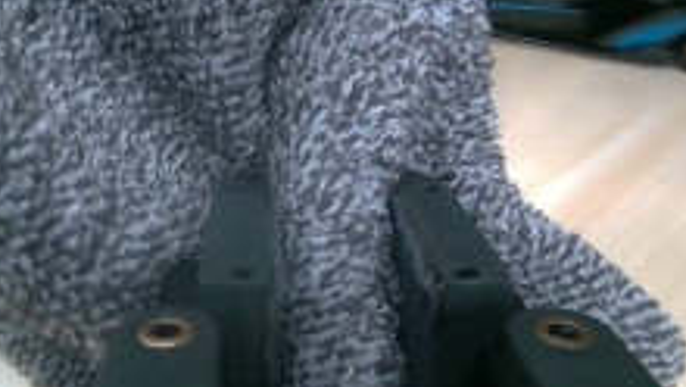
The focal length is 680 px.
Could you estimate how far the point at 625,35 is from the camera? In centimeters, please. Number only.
14.7
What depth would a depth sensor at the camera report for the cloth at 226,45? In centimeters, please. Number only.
8.1
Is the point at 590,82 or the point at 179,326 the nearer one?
point at 179,326
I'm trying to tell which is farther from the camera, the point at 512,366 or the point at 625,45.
point at 625,45
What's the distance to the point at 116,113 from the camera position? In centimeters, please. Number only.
7.5
